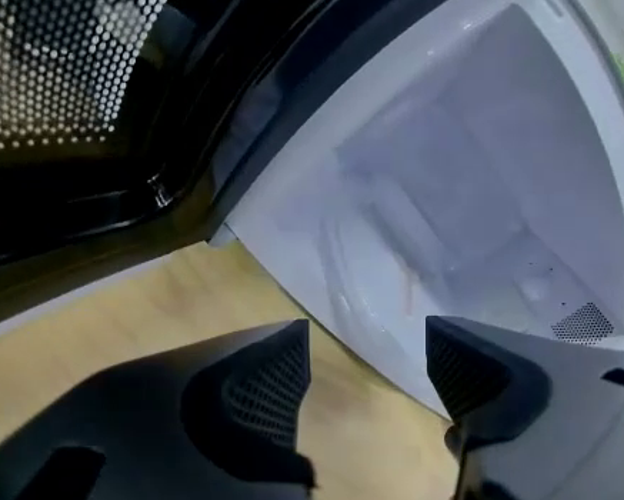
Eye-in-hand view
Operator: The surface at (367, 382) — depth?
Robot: Maybe 0.175 m.
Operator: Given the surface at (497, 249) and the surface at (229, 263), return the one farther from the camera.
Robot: It would be the surface at (497, 249).
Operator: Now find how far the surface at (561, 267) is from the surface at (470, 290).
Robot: Looks like 0.147 m.
